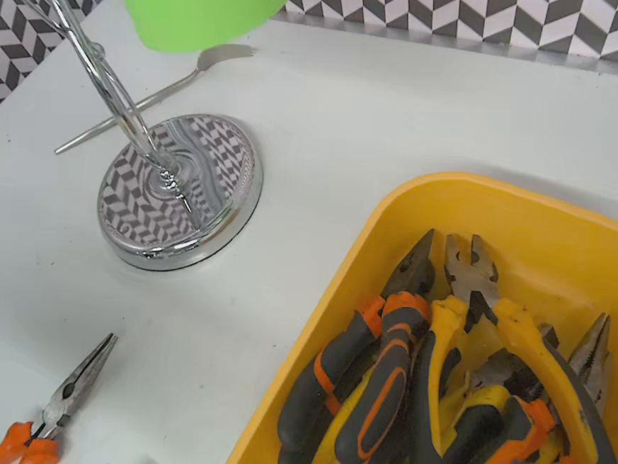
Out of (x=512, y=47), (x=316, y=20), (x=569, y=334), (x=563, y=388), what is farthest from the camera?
(x=316, y=20)

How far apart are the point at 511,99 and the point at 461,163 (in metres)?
0.081

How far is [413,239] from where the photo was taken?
1.100ft

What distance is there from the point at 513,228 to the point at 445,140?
0.139m

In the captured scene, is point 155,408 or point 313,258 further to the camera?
point 313,258

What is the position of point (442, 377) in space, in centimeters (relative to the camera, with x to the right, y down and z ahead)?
(6.8, 7.0, 25.9)

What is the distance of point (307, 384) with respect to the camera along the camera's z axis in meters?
0.257

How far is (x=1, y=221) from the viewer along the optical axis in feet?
1.429

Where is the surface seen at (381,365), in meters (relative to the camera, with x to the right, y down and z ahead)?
(0.034, 0.059, 0.238)

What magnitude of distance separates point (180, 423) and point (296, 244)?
0.491 ft

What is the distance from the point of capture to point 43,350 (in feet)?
1.167

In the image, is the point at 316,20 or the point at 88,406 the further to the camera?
the point at 316,20

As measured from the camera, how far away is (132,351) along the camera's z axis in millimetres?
346

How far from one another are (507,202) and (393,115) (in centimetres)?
17.4

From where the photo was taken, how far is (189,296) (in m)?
0.366

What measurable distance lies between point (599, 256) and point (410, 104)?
21.5 cm

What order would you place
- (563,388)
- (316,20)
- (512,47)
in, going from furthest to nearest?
(316,20) > (512,47) > (563,388)

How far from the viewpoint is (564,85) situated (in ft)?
1.422

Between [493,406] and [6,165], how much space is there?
19.52 inches

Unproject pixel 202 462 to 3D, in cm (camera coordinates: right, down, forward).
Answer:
(-6.9, 13.6, 30.3)

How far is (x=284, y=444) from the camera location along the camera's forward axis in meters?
0.247

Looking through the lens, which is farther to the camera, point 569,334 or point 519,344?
point 569,334

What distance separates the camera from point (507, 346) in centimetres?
27.2
